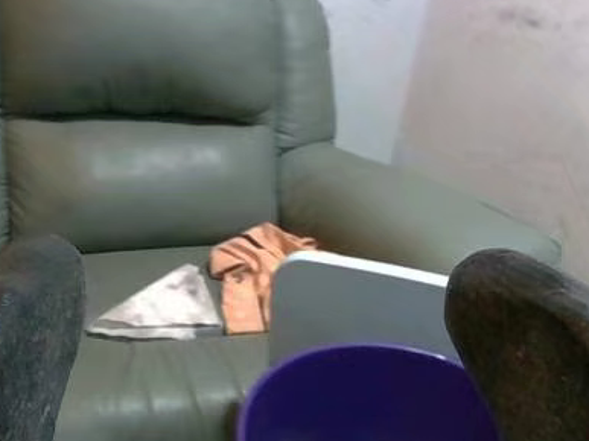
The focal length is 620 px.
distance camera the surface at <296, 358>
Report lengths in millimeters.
574

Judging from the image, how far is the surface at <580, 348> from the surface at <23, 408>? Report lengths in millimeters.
64

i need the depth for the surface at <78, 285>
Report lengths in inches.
4

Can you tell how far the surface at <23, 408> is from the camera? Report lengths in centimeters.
7

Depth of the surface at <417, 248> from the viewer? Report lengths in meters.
0.97

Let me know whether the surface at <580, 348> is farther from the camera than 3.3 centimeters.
yes

